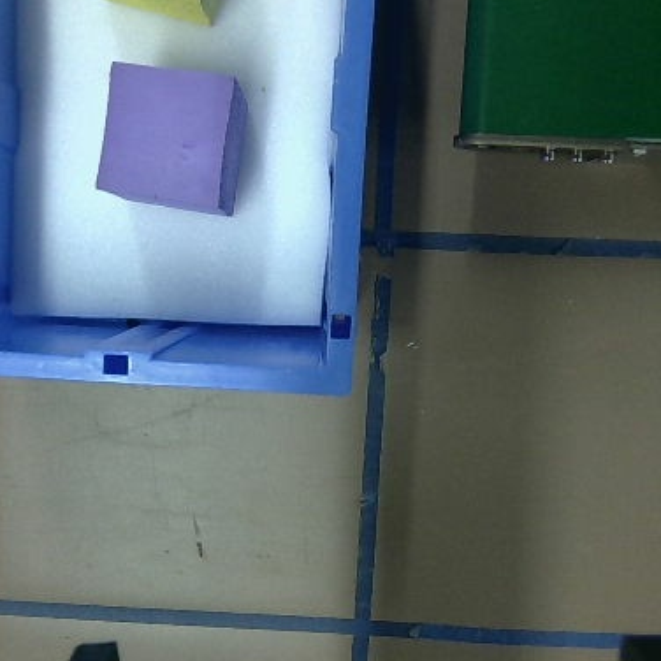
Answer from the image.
To turn away from the purple block at column 176, row 120, should the wrist camera pan left or right?
(A) left
(B) right
=> B
If you had to point to where the purple block at column 176, row 120 is, would you point right or left of centre?
(A) right
(B) left
=> B
